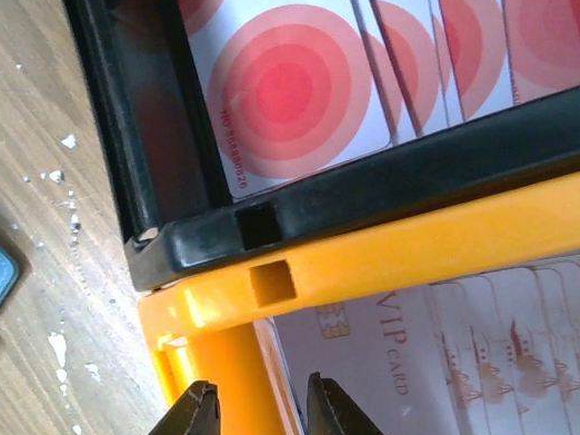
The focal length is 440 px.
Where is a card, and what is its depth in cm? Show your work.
Pixel: (296, 110)
Endpoints: (207, 100), (364, 54)
Size in the image = sqrt((364 - 207)^2 + (100 - 54)^2) = 164 px
Actual size: about 5.2 cm
Depth = focal length * actual size / size in the image = 440 * 5.2 / 164 = 14.0 cm
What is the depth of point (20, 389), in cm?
18.6
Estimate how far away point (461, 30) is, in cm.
12.6
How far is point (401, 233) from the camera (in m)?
0.069
